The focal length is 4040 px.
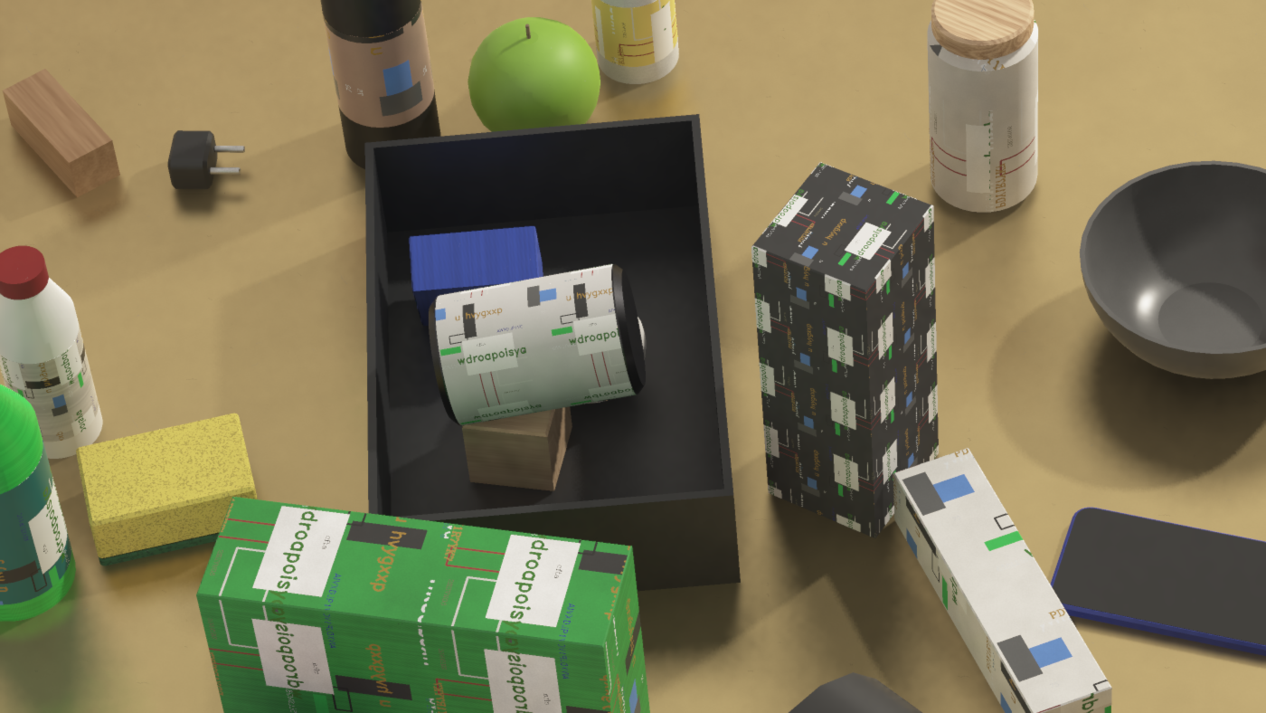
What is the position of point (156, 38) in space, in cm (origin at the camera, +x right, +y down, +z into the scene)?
(-30.6, -20.4, 259.2)

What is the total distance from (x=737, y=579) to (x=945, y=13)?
0.360 meters

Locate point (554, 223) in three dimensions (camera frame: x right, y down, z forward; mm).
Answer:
(-47, -81, 2450)

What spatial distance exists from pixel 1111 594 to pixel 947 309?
241mm

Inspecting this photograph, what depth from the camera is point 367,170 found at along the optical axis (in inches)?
94.06

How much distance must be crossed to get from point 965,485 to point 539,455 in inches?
9.53

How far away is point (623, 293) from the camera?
2236mm

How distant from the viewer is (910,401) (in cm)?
223.6

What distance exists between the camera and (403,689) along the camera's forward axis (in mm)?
2085

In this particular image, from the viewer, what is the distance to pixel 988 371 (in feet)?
7.703

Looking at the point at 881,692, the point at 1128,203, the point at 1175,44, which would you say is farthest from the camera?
the point at 1175,44

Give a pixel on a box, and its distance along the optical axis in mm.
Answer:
(846,346), 2160 mm

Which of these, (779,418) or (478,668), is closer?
(478,668)

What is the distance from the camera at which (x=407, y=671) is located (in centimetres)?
207.3

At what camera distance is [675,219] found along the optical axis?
244.5 centimetres

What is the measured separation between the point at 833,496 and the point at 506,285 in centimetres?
21.8

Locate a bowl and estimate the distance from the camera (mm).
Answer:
(1184, 268), 2384 mm

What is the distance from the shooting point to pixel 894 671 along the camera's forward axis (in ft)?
7.230

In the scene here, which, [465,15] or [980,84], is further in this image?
[465,15]
